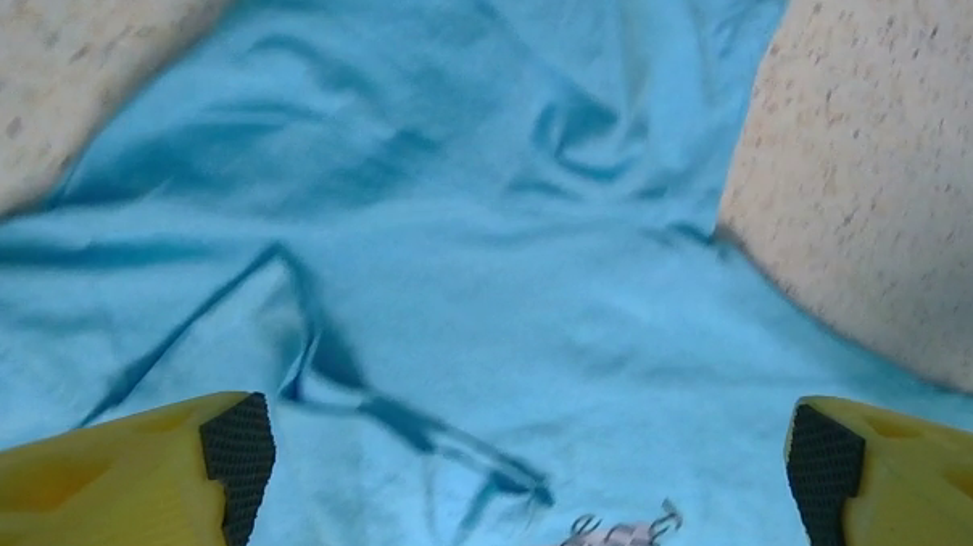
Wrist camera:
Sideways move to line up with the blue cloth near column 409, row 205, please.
36 millimetres to the left

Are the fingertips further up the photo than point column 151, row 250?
no

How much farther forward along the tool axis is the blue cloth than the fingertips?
103 millimetres

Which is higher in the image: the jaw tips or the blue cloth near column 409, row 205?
the blue cloth near column 409, row 205

